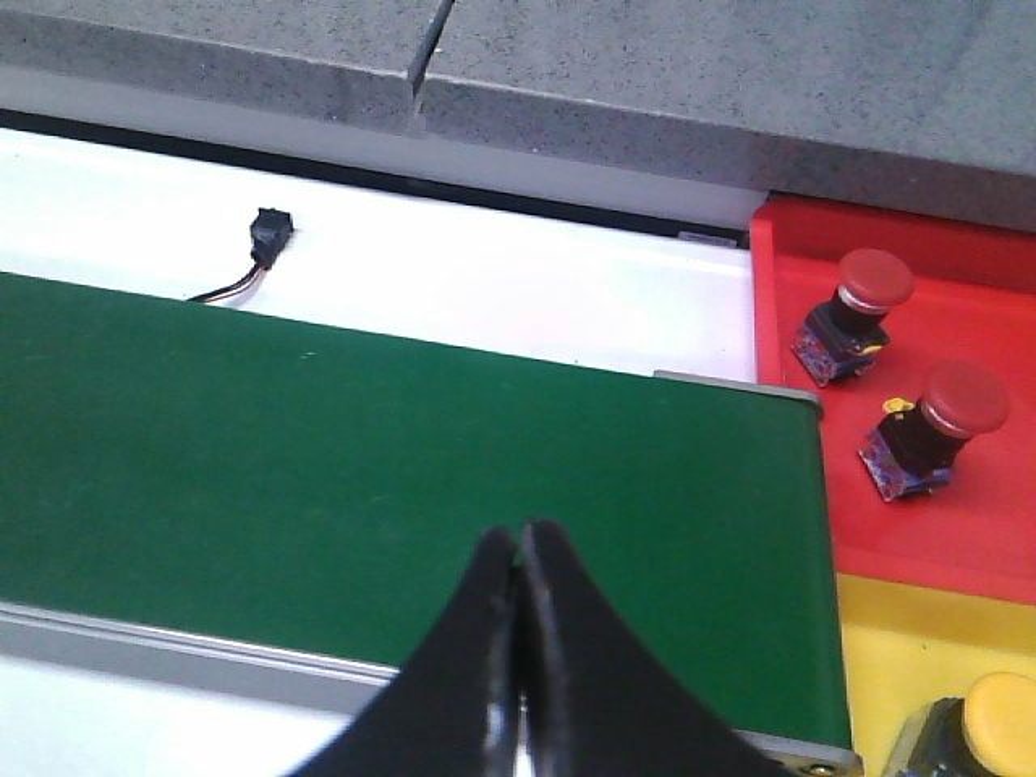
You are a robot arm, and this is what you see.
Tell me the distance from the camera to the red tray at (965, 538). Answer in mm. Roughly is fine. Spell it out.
Four hundred millimetres.
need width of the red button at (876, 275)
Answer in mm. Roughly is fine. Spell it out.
Thirty-five millimetres.
